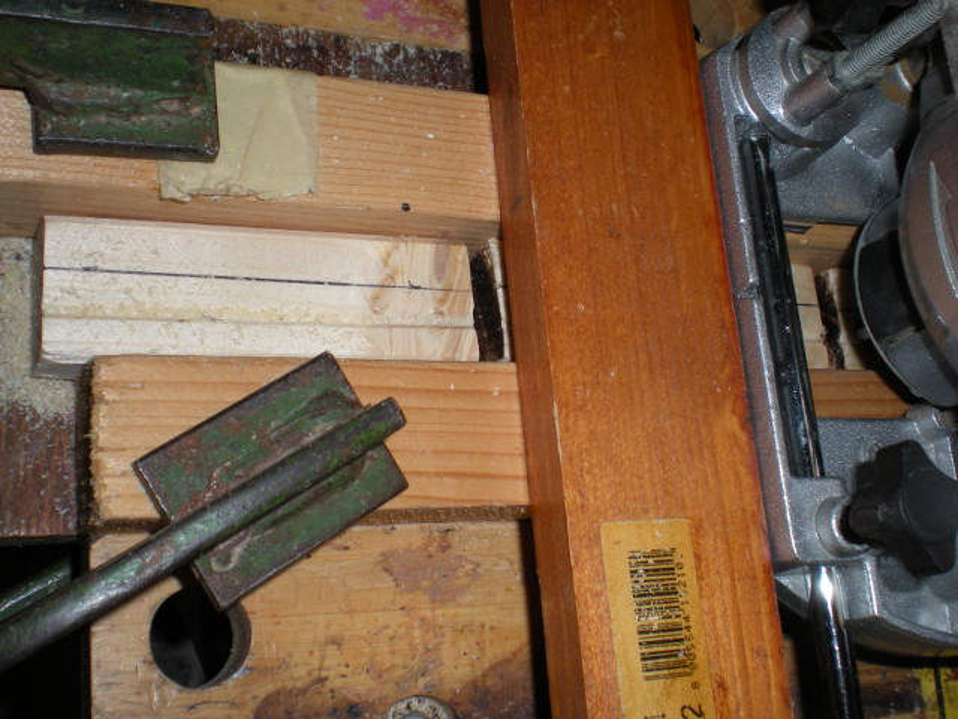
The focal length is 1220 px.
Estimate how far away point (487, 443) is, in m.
0.33
